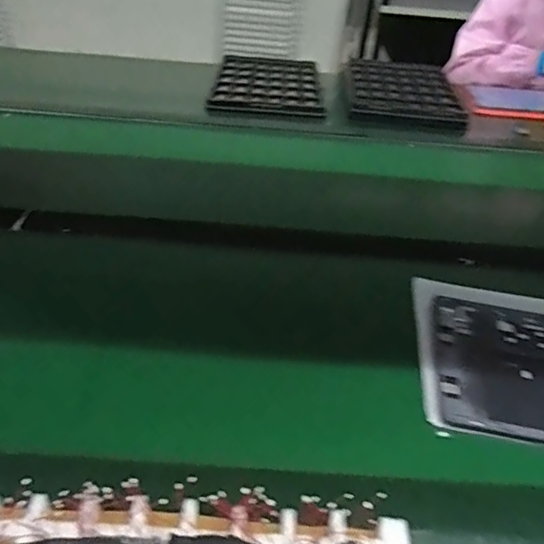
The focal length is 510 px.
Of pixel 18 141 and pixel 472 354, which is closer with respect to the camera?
pixel 472 354

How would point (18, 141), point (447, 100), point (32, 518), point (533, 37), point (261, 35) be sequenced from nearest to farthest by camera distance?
1. point (32, 518)
2. point (18, 141)
3. point (447, 100)
4. point (533, 37)
5. point (261, 35)

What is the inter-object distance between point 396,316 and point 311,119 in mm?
437

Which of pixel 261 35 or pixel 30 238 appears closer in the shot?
pixel 30 238

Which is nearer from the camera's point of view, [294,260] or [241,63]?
[294,260]

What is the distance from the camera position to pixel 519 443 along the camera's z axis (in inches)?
17.57

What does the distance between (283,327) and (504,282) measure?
1.008ft

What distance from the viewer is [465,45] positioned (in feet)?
4.053

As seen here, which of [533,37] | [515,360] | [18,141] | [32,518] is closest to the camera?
[32,518]

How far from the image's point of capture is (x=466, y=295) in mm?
588

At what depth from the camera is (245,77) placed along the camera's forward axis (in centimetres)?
109.0

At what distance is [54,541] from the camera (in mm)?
330

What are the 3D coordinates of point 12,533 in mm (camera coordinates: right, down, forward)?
(-166, 167, 332)

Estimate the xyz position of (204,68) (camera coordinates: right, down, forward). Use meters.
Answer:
(-0.171, -0.519, 1.311)

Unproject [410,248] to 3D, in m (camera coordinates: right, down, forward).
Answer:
(0.182, -0.031, 0.677)

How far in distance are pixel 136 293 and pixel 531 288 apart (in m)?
0.515

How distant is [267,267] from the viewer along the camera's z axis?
28.23 inches

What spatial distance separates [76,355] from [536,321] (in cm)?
48.5

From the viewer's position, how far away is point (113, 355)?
49.8cm

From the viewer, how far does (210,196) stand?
89.1cm

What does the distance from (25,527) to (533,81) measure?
1256mm

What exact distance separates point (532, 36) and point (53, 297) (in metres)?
1.187

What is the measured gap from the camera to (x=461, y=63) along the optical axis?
1.219 meters
